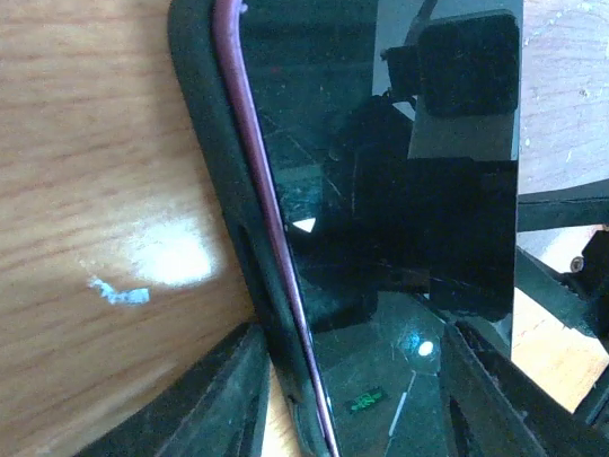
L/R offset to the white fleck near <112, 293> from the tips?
For the white fleck near <112, 293>: 1.6 inches to the left.
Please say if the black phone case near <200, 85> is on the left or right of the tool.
It's left for the black phone case near <200, 85>.
